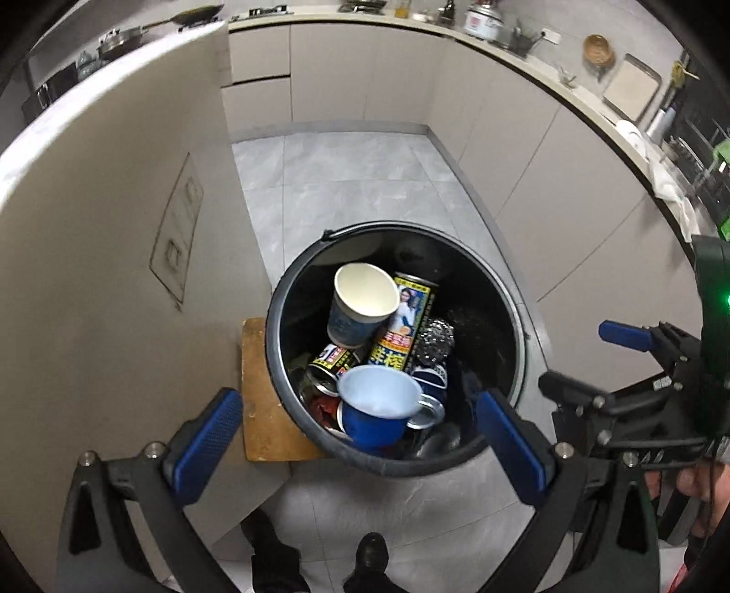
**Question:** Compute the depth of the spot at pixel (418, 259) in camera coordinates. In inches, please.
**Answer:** 12.4 inches

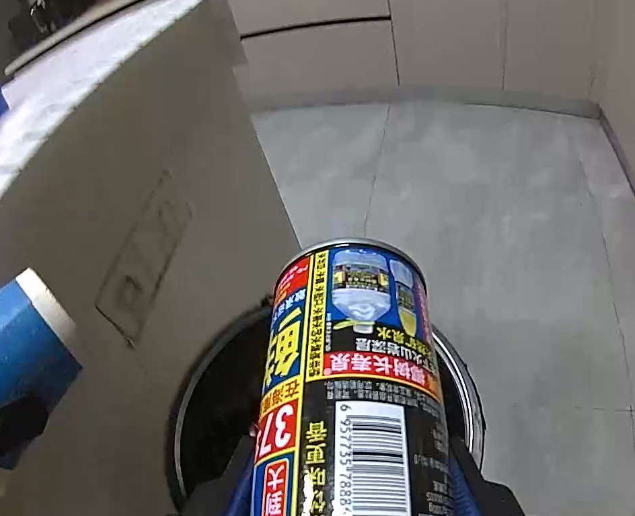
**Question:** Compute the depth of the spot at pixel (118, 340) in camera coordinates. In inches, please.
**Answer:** 15.4 inches

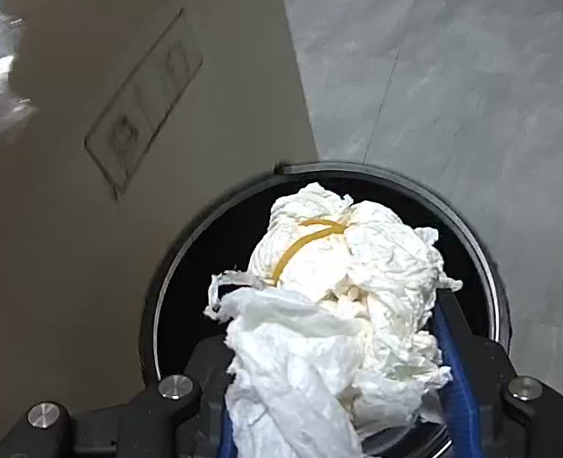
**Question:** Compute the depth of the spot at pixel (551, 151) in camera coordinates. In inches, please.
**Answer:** 41.6 inches

